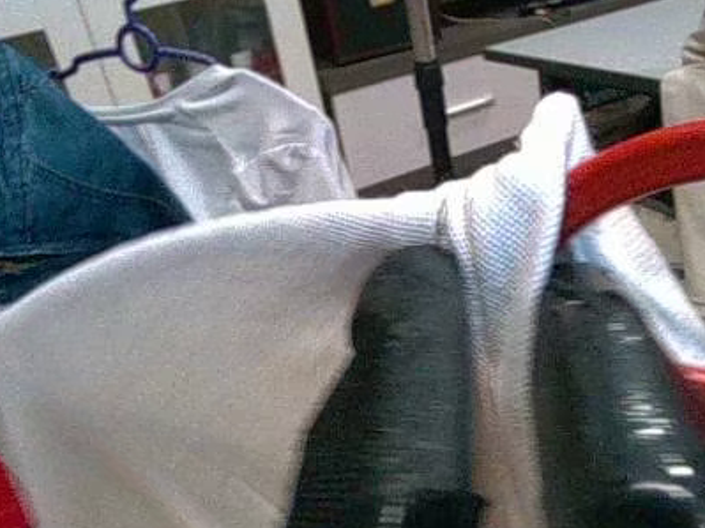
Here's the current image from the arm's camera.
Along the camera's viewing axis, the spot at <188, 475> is 0.151 m out.
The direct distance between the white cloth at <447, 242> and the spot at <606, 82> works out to 0.733 m.
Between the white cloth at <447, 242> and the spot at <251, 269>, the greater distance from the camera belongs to the spot at <251, 269>.
